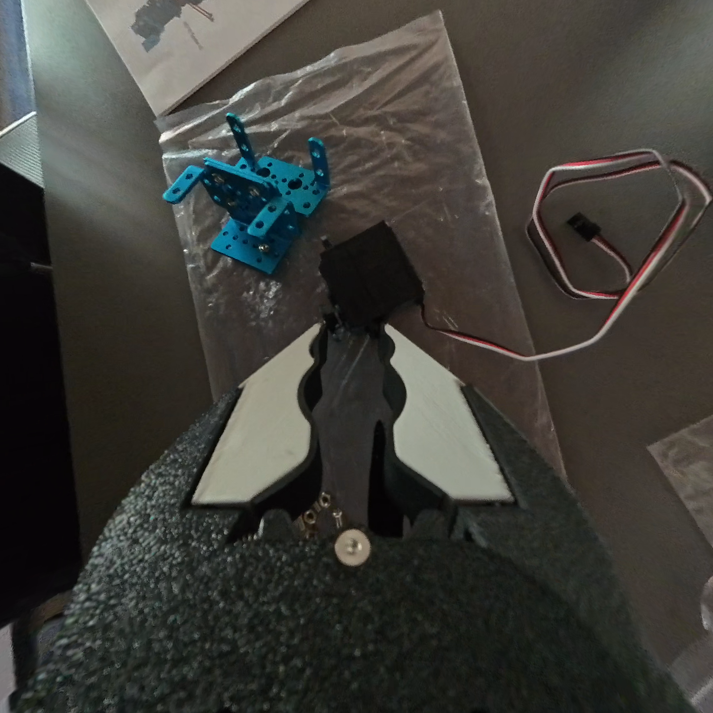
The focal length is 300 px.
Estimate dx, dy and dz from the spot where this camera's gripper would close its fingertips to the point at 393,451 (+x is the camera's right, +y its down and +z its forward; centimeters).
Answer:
(1.0, 3.8, -7.9)

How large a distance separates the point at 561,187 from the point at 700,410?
12.4 centimetres

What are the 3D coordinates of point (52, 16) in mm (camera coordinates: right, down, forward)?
(-203, -226, 199)

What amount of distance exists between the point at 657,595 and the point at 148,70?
39.8 cm

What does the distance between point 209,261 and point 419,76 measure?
0.509 ft

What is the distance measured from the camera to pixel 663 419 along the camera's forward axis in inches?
5.53

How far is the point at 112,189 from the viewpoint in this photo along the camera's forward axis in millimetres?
190

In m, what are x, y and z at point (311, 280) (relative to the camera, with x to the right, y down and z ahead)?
(-0.025, -0.043, 0.169)

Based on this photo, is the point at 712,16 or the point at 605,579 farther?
the point at 712,16

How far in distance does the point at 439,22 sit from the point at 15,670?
1.934 m

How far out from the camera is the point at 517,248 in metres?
0.153

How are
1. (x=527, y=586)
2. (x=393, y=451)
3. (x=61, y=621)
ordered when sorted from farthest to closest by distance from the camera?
(x=61, y=621), (x=393, y=451), (x=527, y=586)

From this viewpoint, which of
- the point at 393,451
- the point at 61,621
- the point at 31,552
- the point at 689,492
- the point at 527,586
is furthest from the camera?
the point at 61,621

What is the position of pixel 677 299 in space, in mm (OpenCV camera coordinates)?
(152, -27, 141)

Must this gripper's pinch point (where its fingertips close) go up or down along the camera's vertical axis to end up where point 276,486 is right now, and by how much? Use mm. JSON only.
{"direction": "down", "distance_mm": 44}

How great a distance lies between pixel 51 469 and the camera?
0.188 m

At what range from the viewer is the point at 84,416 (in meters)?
0.189

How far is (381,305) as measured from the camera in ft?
0.454

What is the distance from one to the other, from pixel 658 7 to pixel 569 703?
0.881 ft

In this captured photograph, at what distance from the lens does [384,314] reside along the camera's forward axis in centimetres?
13.8

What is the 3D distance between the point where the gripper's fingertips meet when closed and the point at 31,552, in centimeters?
23.4

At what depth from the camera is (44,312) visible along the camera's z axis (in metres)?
0.195

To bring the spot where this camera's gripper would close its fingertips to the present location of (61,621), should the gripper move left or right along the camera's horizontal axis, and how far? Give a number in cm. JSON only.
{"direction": "left", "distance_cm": 28.4}

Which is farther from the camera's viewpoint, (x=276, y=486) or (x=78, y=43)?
(x=78, y=43)

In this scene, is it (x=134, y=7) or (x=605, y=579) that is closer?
(x=605, y=579)

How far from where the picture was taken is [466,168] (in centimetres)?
15.7
